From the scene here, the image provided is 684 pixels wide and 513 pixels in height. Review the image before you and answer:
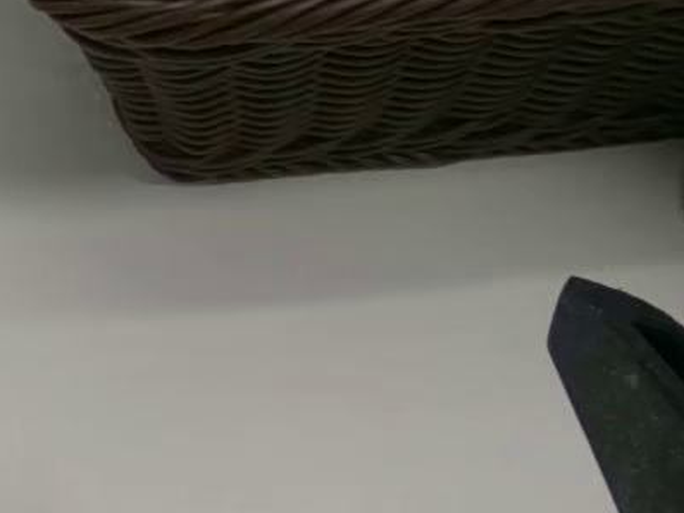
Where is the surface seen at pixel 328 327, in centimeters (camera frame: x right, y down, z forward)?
(-0.5, 2.1, 33.1)

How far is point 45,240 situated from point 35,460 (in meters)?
0.077

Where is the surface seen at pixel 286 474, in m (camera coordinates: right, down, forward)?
(-0.015, 0.058, 0.301)

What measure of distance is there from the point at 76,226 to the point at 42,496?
0.307 ft

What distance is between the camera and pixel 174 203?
1.159ft

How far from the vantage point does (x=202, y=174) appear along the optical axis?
1.161ft

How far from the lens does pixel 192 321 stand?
32.7 centimetres

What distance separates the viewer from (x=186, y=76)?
0.290 meters

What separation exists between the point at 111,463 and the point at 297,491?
0.050 m

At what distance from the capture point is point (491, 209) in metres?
0.367

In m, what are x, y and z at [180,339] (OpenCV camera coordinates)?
(-0.047, 0.024, 0.322)

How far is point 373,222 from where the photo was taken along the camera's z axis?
0.357 m

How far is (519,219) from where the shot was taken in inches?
14.36

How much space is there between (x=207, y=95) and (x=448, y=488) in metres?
0.123

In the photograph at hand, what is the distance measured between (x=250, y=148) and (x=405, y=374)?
82 mm

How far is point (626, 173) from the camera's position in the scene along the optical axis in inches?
15.02

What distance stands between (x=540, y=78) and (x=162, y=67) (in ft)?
0.371

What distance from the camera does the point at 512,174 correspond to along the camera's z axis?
0.377 meters
